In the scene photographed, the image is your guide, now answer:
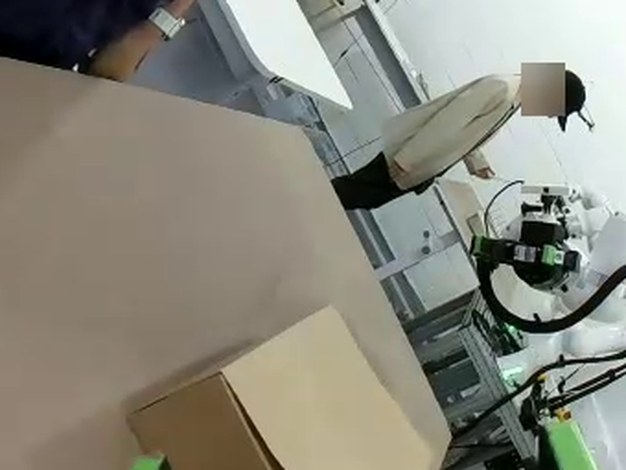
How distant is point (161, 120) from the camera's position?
68.9 cm

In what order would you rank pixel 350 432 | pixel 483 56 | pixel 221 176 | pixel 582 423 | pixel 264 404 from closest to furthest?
pixel 264 404 → pixel 350 432 → pixel 221 176 → pixel 582 423 → pixel 483 56

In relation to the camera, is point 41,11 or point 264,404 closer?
point 264,404

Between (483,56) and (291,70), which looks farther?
(483,56)

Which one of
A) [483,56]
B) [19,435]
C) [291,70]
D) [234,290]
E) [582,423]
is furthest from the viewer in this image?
[483,56]

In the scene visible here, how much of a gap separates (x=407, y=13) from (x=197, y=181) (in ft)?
12.224

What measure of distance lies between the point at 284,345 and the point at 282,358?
0.050 feet

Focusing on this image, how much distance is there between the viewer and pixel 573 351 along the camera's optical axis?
2383 millimetres

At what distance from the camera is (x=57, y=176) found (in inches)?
19.43

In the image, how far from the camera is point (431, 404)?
1061mm

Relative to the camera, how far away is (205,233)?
663mm

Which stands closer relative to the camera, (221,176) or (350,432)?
(350,432)

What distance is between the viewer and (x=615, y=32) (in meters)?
3.690

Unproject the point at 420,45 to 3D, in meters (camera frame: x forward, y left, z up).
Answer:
(4.082, -0.671, 1.202)

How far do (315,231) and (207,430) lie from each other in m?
0.550

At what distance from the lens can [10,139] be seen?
45.9 cm

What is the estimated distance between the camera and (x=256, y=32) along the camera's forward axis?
1.141m

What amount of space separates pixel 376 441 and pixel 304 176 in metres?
0.550

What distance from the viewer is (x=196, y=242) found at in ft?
2.096

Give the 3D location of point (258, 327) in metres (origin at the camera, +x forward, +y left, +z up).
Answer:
(0.667, 0.055, -0.092)

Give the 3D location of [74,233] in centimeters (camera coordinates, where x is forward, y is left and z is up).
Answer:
(48.0, 17.8, 0.2)

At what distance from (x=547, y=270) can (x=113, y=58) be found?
625 millimetres

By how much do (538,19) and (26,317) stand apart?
4.025 m
